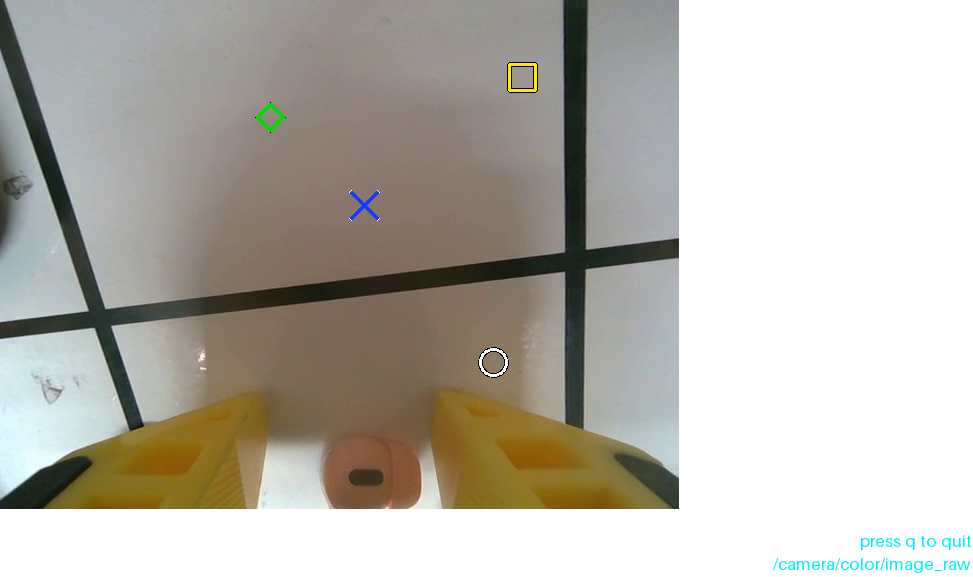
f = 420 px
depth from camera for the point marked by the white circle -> 88 mm.
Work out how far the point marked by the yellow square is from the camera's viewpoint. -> 72 mm.
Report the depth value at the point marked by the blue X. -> 80 mm.
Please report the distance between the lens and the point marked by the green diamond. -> 77 mm.
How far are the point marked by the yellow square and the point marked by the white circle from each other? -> 56 mm.
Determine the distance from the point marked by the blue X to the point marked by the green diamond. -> 24 mm.
